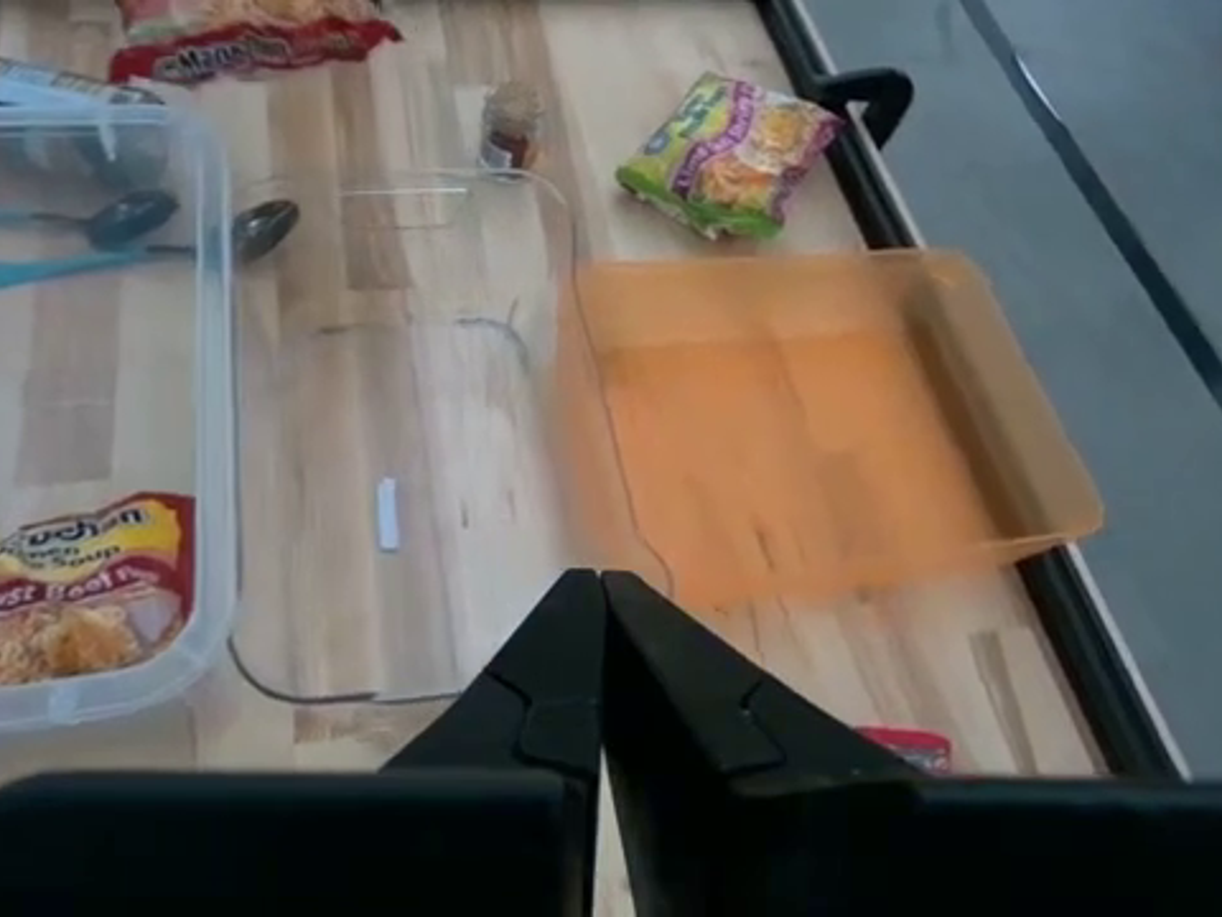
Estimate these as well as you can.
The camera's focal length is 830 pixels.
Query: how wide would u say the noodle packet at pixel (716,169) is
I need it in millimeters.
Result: 99
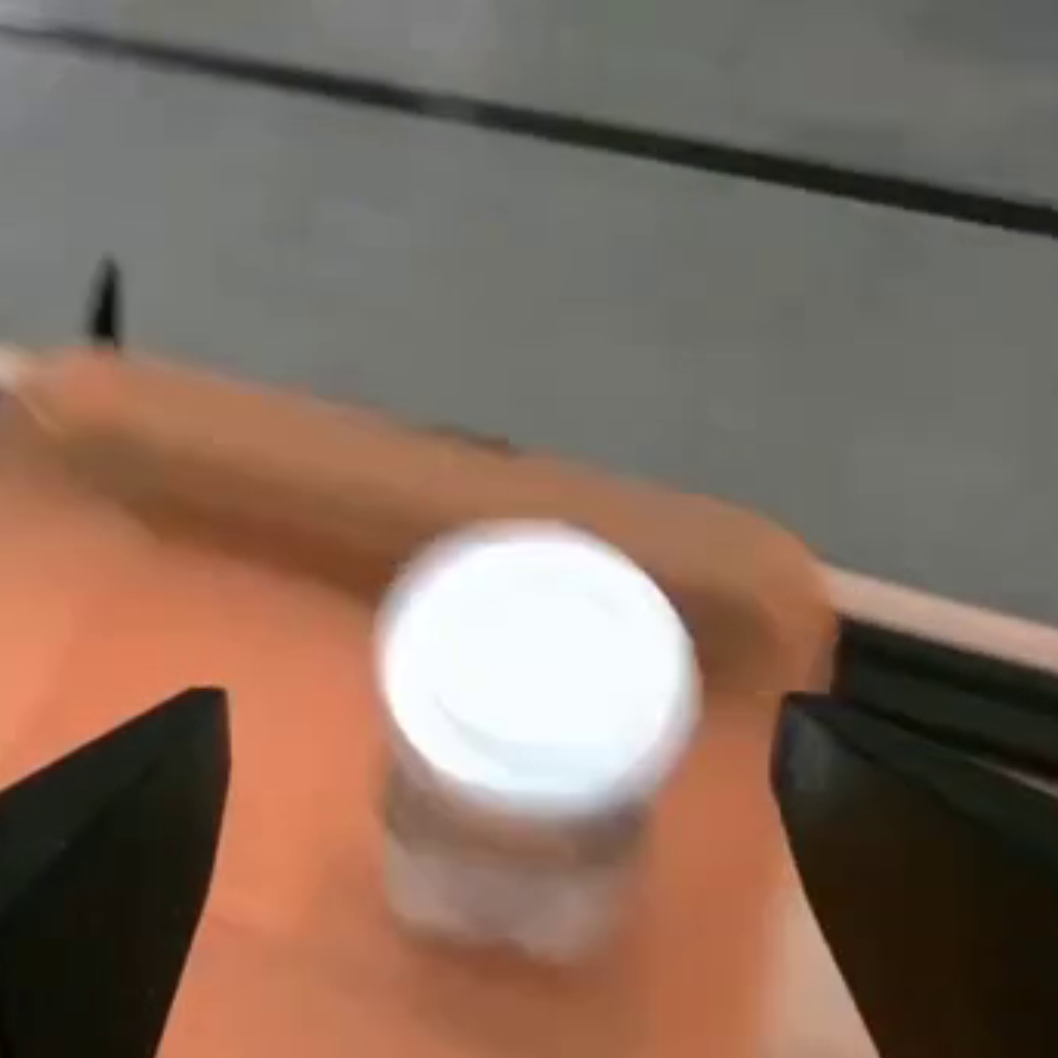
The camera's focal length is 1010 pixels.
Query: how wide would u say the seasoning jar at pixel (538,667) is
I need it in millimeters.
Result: 42
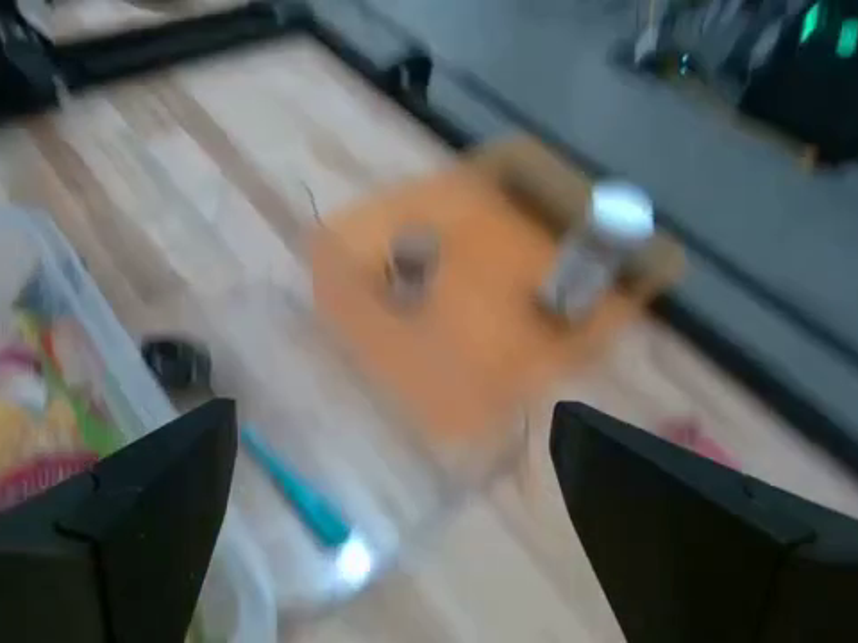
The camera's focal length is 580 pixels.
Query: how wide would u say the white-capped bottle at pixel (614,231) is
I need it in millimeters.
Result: 47
